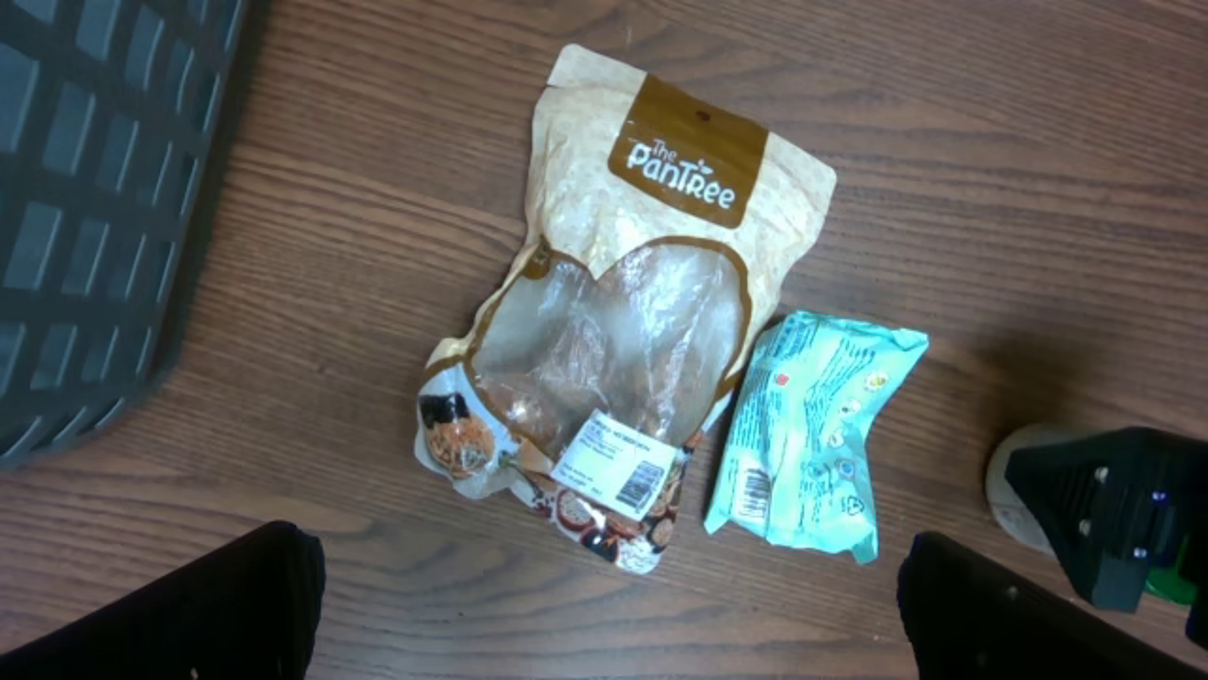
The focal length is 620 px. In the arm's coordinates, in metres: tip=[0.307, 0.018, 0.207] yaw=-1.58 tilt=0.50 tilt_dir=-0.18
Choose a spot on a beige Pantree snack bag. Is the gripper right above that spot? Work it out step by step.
Beige Pantree snack bag: pixel (572, 397)
Going straight down, the gripper lands at: (565, 430)
Error right in the image: about 0.003 m
Error up in the image: about 0.015 m
Image right, in the arm's axes = (cos(yaw), sin(yaw)) = (cos(-1.58), sin(-1.58)) = (-0.009, -1.000)
Image up, in the arm's axes = (-sin(yaw), cos(yaw)) = (1.000, -0.009)
Move = error right * image right + error up * image up = 0.003 * (-0.009, -1.000) + 0.015 * (1.000, -0.009) = (0.015, -0.003) m
New position = tip + move = (0.307, 0.018) + (0.015, -0.003) = (0.322, 0.015) m
Length of the move = sqrt(0.015^2 + (-0.003)^2) = 0.015 m
Lined up (within 0.02 m)? 0.015 < 0.02, so yes
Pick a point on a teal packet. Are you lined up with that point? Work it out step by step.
Teal packet: pixel (833, 365)
Going straight down, the gripper lands at: (565, 430)
Error right in the image: about 0.124 m
Error up in the image: about 0.030 m
Image right, in the arm's axes = (cos(yaw), sin(yaw)) = (cos(-1.58), sin(-1.58)) = (-0.009, -1.000)
Image up, in the arm's axes = (-sin(yaw), cos(yaw)) = (1.000, -0.009)
Move = error right * image right + error up * image up = 0.124 * (-0.009, -1.000) + 0.030 * (1.000, -0.009) = (0.029, -0.124) m
New position = tip + move = (0.307, 0.018) + (0.029, -0.124) = (0.336, -0.106) m
Length of the move = sqrt(0.029^2 + (-0.124)^2) = 0.127 m
Lined up (within 0.02 m)? 0.127 >= 0.02, so no
